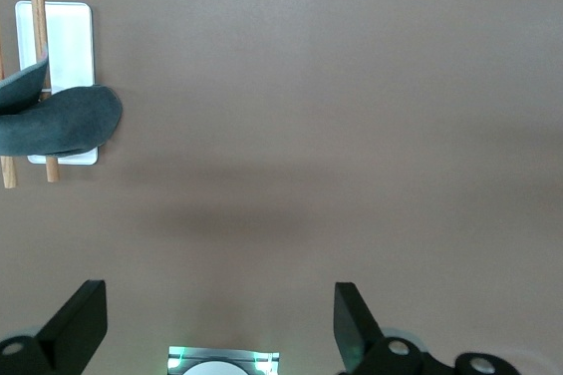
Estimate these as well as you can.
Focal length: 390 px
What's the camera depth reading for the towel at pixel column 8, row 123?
15.5 in
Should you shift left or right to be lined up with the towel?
left
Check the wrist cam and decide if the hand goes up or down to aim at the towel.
up
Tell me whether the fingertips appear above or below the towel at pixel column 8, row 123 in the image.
below
